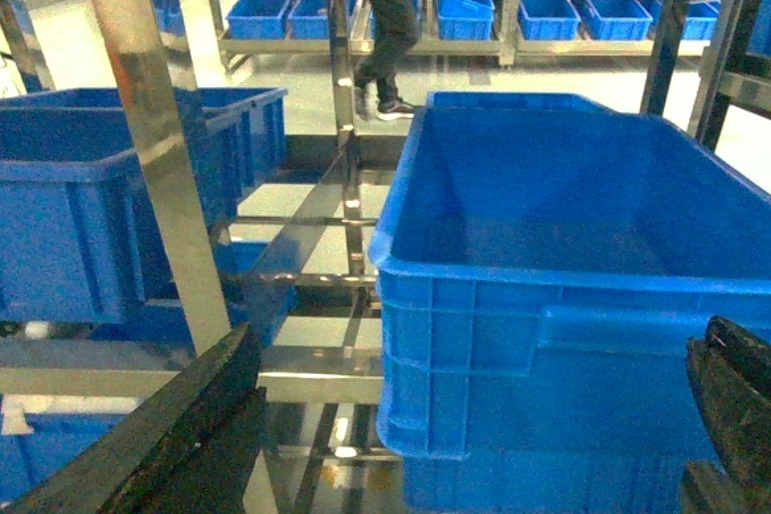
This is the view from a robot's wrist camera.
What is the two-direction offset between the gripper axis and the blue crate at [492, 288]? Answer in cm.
2.6 cm to the right; 13.7 cm down
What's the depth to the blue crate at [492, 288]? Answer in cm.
About 32.5 cm
